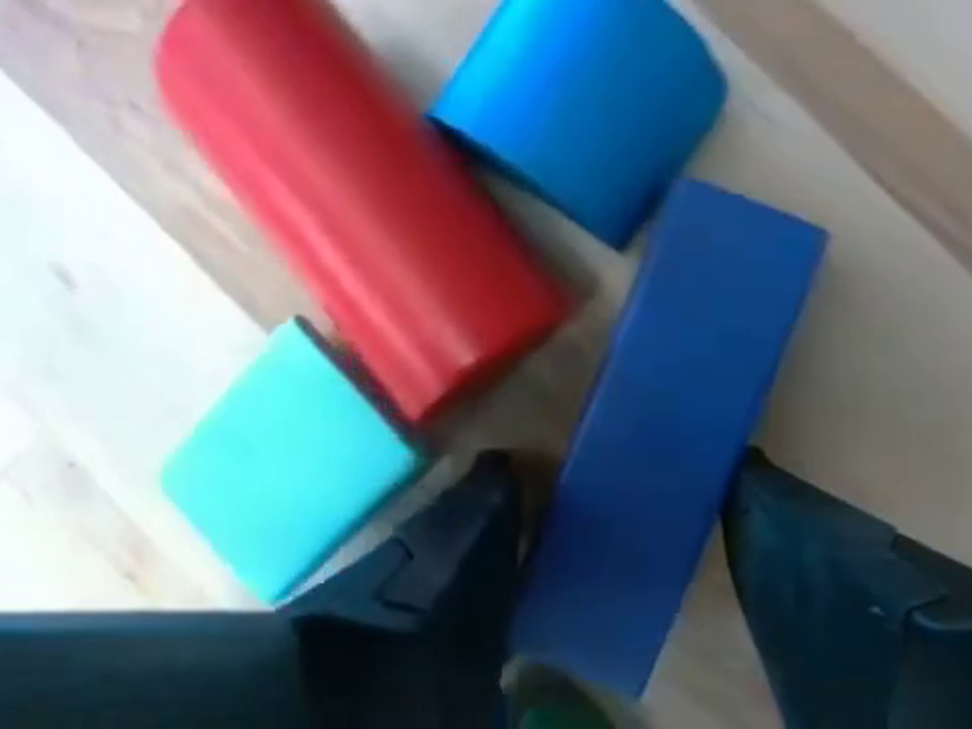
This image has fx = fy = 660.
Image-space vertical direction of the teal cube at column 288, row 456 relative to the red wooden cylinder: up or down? Down.
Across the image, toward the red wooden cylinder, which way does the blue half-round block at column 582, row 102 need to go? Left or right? Left.
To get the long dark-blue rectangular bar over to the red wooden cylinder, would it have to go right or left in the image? Left.
